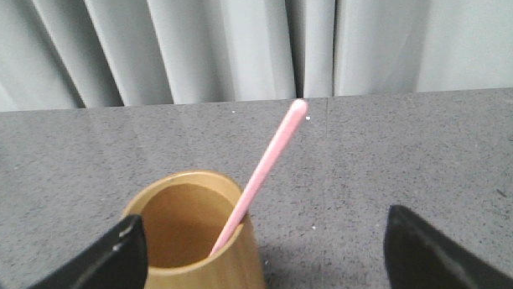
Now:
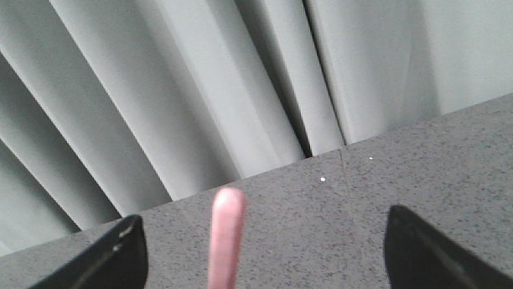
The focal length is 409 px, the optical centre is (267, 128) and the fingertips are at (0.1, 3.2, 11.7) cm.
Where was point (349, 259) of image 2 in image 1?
[315, 179]
